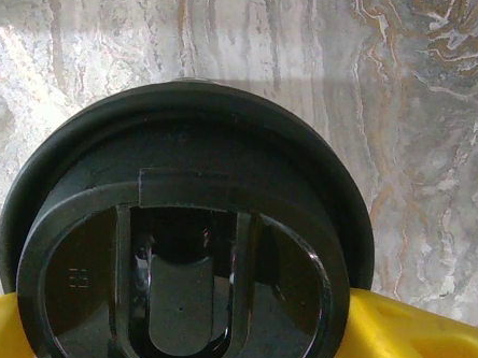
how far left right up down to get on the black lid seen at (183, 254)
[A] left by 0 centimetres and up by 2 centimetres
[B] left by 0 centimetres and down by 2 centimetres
[A] left by 0 centimetres and up by 2 centimetres
